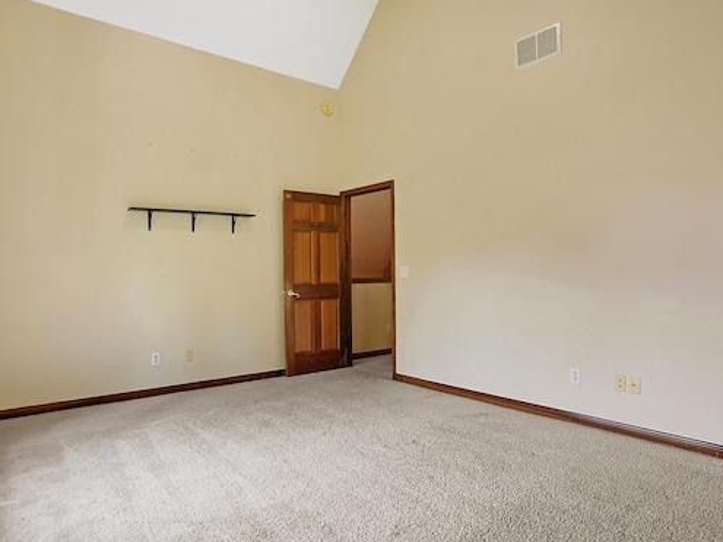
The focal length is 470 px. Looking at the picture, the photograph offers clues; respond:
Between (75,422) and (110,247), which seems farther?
(110,247)

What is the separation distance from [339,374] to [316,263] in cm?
122

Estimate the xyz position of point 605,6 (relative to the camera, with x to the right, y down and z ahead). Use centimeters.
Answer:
(161, -174, 310)

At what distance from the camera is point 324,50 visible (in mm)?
5033

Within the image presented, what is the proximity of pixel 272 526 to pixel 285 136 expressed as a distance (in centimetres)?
403

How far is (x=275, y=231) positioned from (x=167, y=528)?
11.1 feet

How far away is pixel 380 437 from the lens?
3.01 metres

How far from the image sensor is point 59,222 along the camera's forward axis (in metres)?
3.75

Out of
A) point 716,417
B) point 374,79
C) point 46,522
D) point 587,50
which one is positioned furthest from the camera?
point 374,79

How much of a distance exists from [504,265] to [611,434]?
1.38 metres

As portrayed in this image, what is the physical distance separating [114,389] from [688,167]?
4491 mm

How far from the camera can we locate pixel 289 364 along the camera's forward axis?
192 inches

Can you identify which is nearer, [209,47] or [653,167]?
[653,167]

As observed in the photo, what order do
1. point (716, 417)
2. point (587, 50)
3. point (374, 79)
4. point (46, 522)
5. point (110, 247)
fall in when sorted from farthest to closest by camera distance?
point (374, 79)
point (110, 247)
point (587, 50)
point (716, 417)
point (46, 522)

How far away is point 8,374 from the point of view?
3520mm

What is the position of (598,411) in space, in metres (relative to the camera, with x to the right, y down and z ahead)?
(1.59, 0.94, 3.15)

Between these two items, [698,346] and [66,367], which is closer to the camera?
[698,346]

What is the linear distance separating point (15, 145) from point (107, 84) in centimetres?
89

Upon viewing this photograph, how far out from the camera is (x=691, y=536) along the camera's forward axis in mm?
1827

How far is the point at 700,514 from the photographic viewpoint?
6.54 ft

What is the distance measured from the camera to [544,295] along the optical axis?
3431 millimetres

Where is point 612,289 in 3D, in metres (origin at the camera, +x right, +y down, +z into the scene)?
(1.64, 0.12, 3.06)

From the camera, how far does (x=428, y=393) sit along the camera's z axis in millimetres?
4137
